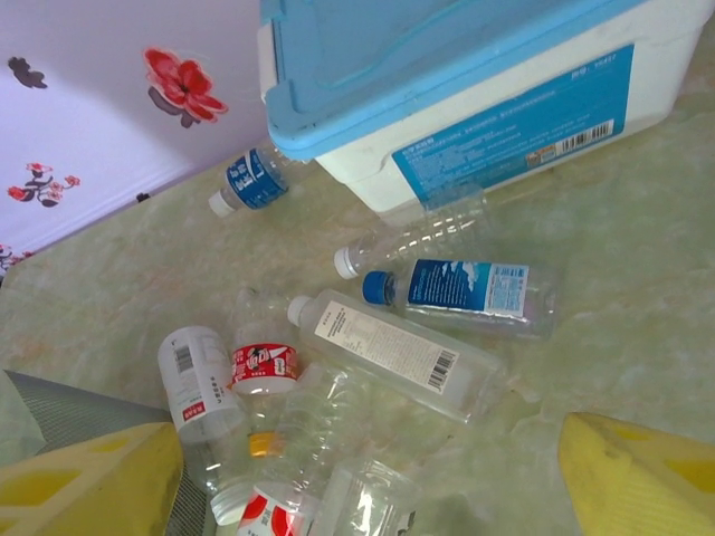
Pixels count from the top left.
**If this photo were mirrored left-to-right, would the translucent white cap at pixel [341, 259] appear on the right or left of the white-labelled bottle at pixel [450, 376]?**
right

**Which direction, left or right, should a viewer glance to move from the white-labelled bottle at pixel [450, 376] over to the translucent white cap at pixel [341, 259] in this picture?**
left

